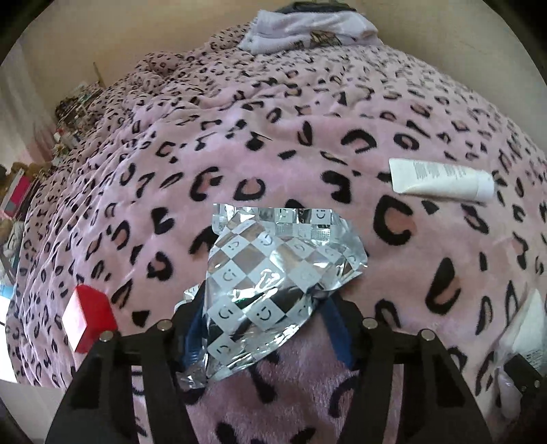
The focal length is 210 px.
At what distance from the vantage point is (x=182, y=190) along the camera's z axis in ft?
0.661

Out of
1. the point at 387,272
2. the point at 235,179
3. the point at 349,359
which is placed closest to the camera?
the point at 349,359

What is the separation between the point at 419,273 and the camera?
0.354 ft

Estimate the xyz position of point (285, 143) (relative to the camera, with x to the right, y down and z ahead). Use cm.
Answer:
(1.7, -8.4, 19.4)

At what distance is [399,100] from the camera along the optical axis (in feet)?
0.699

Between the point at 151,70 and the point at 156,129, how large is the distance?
0.687m

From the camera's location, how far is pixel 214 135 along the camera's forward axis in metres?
0.231

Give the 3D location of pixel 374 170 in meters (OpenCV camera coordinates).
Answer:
(0.093, -0.051, 0.162)

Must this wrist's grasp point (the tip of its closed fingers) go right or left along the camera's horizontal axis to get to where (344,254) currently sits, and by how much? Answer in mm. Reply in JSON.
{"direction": "right", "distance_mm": 41}

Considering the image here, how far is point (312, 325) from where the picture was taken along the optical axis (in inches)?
4.45

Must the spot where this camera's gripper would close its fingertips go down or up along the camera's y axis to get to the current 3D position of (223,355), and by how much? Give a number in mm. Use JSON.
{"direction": "down", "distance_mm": 25}

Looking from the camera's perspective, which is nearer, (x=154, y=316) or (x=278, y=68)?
(x=154, y=316)

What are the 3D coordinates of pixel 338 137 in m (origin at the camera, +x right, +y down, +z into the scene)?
(0.073, -0.095, 0.196)

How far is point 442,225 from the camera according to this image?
0.115 metres

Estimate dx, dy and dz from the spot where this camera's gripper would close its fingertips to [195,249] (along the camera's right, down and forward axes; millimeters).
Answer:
(-58, -18, 31)

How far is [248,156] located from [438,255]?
0.181 m

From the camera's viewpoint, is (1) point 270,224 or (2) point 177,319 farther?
(1) point 270,224

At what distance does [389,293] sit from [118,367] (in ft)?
0.471

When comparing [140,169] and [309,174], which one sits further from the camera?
[140,169]

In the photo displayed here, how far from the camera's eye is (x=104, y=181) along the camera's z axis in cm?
29.6

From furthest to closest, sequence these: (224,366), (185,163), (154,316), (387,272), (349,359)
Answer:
(185,163) > (154,316) > (387,272) > (224,366) > (349,359)

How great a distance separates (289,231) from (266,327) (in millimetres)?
55

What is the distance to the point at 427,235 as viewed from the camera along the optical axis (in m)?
0.116

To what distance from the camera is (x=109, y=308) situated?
151 mm

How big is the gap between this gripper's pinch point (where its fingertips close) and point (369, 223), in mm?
80

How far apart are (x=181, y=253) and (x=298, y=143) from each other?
15.6cm

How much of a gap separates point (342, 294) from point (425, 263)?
2.43 inches
